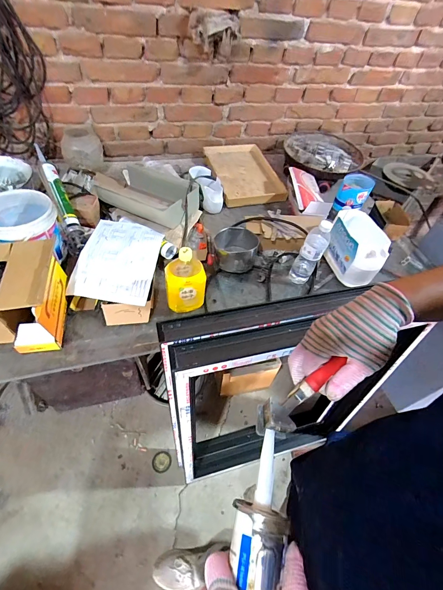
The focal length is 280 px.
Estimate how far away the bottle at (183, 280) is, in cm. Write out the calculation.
Opposite edges: (183, 246), (188, 312)
Physical span: about 16.7 cm
Apparent span = sqrt((188 - 183)^2 + (312 - 246)^2) = 66 px
Depth = focal length * physical span / apparent span = 280 * 16.7 / 66 = 70.8 cm
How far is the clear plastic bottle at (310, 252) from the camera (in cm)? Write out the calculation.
Opposite edges: (328, 220), (296, 283)
Physical span: about 20.2 cm
Apparent span = sqrt((328 - 296)^2 + (283 - 220)^2) = 71 px
Depth = focal length * physical span / apparent span = 280 * 20.2 / 71 = 79.7 cm
